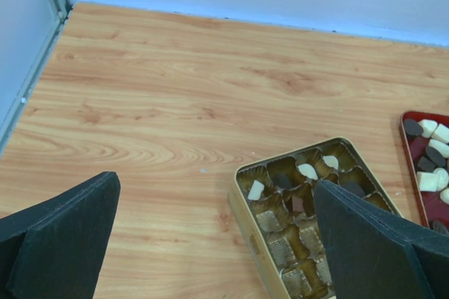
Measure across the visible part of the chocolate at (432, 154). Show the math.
Actual size ≈ 3.7 cm
Edge pixels: (426, 148), (444, 166)
Size in pixels = √((444 − 426)² + (166 − 148)²) = 25 px
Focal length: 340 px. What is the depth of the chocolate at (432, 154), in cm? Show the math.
Distance from the camera = focal length × actual size / size in pixels = 340 × 3.7 / 25 = 50.3 cm
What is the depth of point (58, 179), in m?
0.47
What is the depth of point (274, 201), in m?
0.45
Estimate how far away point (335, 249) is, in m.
0.12
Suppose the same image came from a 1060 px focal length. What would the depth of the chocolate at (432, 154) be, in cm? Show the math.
Distance from the camera = focal length × actual size / size in pixels = 1060 × 3.7 / 25 = 156.9 cm
